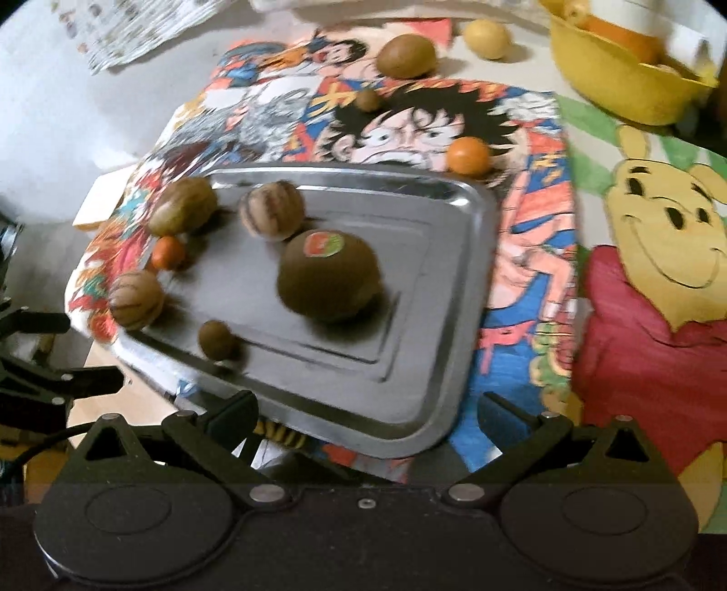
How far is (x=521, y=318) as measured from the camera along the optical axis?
0.592ft

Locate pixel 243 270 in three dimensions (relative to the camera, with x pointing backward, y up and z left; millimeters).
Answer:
(-263, 33, 100)

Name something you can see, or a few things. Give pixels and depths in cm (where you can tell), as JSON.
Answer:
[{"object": "stickered kiwi", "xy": [327, 275], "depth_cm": 18.9}, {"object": "lemon", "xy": [485, 38], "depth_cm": 28.2}, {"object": "mango", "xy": [182, 211], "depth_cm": 26.0}, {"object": "tangerine", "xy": [468, 155], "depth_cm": 22.9}, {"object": "small brown fruit", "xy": [216, 339], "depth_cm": 21.6}, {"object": "yellow bowl", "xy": [623, 82]}]

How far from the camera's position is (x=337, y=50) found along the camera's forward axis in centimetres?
37.9

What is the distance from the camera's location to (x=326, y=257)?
0.188 m

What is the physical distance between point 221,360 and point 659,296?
12.69 inches

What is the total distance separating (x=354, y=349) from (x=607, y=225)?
0.690ft

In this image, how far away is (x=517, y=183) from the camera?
0.756 feet

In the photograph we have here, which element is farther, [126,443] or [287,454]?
[287,454]

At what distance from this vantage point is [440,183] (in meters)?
0.241

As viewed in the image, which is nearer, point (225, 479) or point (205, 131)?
point (225, 479)

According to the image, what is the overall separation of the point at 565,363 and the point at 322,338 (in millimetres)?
150

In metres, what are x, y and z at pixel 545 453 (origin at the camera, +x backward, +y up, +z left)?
(-0.067, -0.033, -0.042)

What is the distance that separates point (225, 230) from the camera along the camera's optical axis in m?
0.287

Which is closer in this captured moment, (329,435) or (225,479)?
(225,479)

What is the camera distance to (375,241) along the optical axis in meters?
0.245

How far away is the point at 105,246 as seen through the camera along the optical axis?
1.074 feet

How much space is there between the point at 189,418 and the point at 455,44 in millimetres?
494
